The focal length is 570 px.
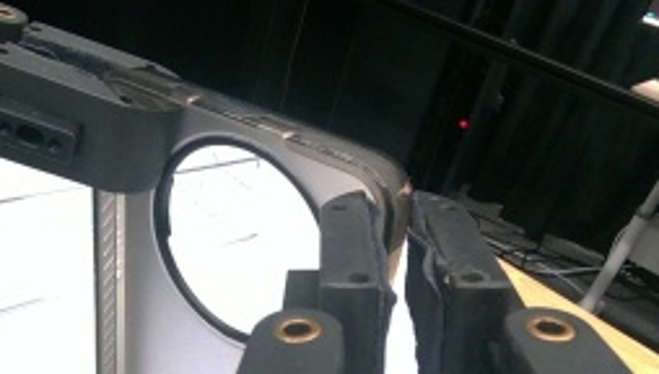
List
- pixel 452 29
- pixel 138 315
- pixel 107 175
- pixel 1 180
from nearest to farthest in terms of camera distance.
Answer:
pixel 107 175 < pixel 138 315 < pixel 1 180 < pixel 452 29

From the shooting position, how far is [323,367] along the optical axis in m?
0.061

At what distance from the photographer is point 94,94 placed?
0.389 feet

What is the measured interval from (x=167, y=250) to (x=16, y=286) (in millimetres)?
234

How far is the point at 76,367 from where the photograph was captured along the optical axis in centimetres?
29.0

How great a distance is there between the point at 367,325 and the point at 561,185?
2188 mm

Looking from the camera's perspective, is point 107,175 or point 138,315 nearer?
point 107,175

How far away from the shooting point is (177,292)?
0.147m

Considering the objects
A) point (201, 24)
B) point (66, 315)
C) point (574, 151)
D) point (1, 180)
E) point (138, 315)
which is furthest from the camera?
point (574, 151)

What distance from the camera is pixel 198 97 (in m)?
0.132

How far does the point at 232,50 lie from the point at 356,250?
1.449 m

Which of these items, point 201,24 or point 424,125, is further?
point 424,125

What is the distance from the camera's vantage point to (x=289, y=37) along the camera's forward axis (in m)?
1.515

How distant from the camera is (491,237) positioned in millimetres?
2054

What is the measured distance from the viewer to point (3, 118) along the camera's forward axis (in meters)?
0.116

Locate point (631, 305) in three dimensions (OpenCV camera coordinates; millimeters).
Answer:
(1013, 396, 1852)

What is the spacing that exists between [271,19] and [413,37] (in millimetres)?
393

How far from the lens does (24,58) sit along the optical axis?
12.1 cm

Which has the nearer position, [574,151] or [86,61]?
[86,61]

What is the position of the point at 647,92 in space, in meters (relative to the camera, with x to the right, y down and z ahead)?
(0.655, -0.195, 1.151)

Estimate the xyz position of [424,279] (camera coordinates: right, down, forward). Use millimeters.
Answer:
(14, 14, 85)

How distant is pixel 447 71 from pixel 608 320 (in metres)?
0.936

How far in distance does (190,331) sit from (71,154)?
0.185 ft
